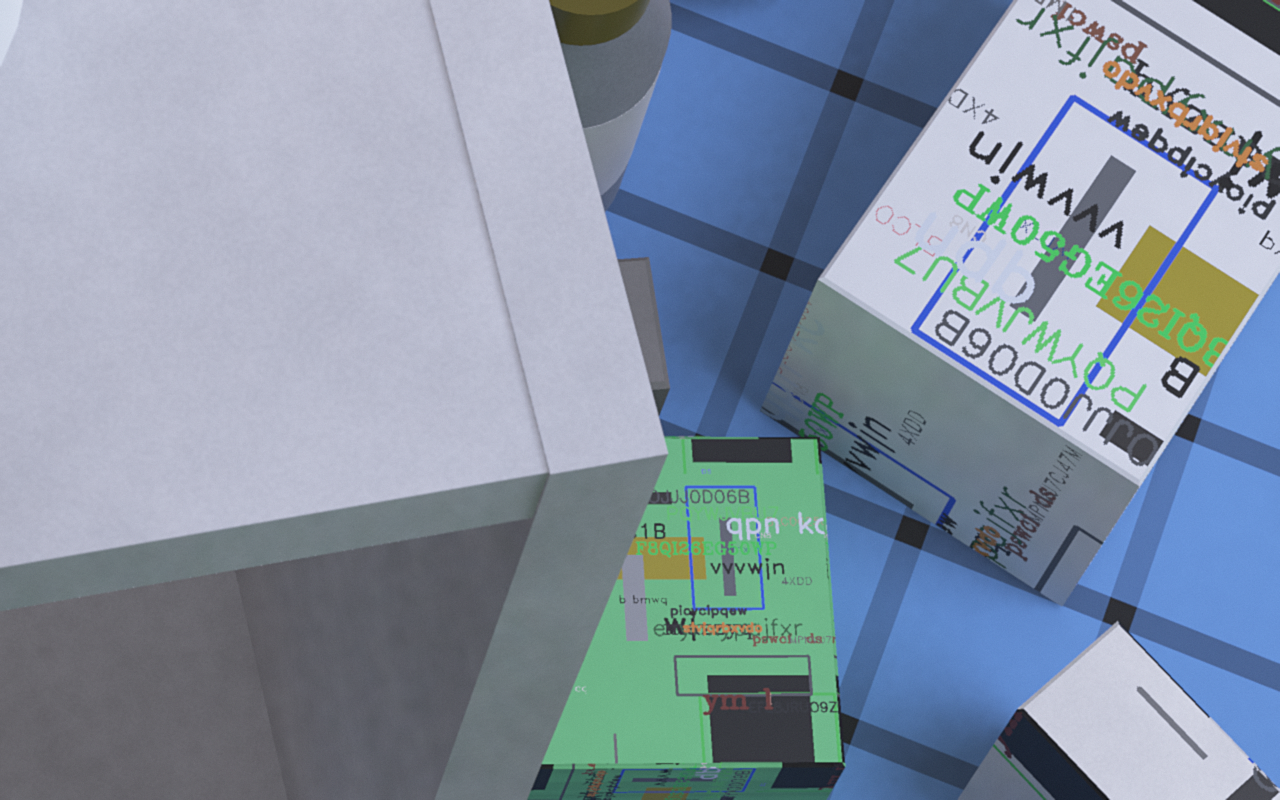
viewer distance to pixel <475, 101> (inches): 27.6
pixel <754, 621> depth estimate (inches): 38.6
pixel <432, 783> camera depth (inches): 31.8
sensor-to-pixel <1271, 624> distance (inches): 40.5
